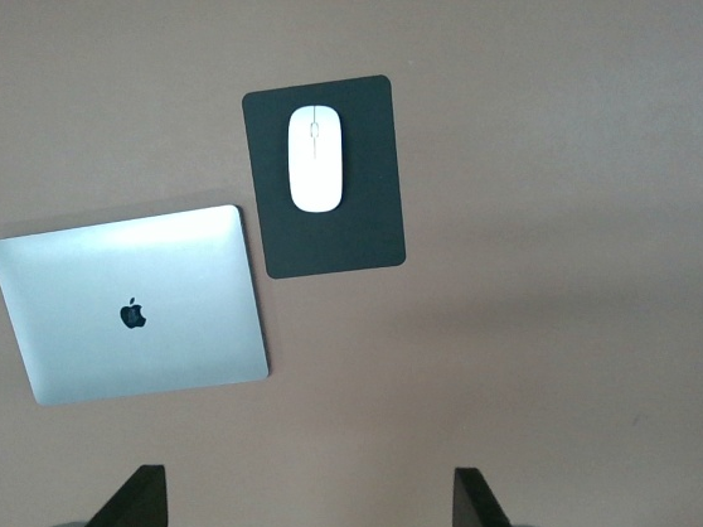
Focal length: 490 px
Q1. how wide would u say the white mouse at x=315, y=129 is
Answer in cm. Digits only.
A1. 5.6

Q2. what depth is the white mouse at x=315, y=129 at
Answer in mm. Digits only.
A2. 522

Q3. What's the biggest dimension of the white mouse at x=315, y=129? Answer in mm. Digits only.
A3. 112

